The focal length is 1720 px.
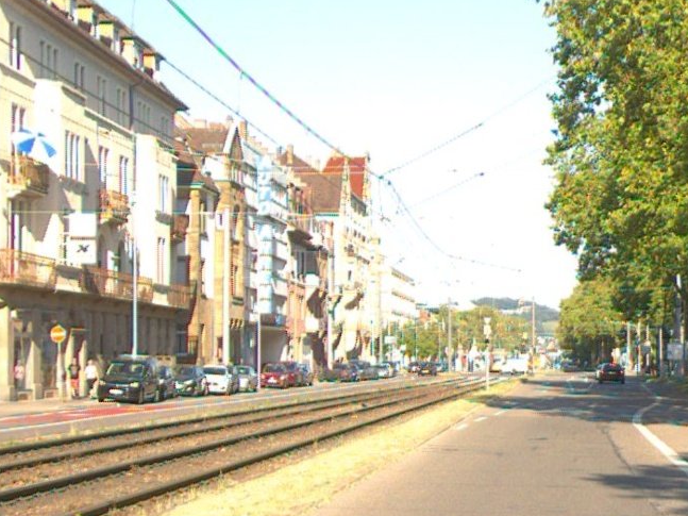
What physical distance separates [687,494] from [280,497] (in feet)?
16.6

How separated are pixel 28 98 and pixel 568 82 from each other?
3576cm

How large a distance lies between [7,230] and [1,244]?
0.96 m

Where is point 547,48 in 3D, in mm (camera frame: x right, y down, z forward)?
(5065, -4982, 42874)

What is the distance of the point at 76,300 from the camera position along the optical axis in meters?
80.7

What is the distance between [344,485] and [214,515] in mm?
3672

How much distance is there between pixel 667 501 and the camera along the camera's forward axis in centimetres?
1903

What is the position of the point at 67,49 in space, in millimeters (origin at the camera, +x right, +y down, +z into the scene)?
(-12219, -8846, 80273)

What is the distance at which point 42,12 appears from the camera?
2930 inches

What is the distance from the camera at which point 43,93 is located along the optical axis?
2959 inches

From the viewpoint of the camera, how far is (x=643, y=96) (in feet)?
154

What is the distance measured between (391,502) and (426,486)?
259 centimetres

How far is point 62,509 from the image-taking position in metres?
18.9

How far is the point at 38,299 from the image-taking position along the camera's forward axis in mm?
75123

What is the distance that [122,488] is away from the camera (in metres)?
21.7

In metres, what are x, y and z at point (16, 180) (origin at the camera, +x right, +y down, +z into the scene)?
(-13.14, -2.96, 72.63)

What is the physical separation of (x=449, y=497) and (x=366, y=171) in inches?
1370

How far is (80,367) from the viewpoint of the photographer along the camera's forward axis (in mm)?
77500
